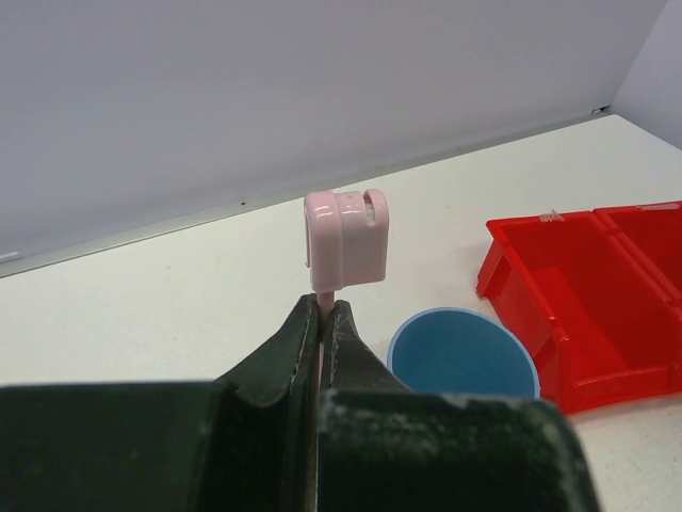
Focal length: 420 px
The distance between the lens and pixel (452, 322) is 275 mm.
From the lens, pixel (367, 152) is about 603 mm away.
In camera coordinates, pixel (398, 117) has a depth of 584 mm.
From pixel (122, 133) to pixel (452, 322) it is 381 mm.
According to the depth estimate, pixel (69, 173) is 438 mm from the camera.
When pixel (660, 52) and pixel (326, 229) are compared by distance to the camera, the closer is pixel (326, 229).
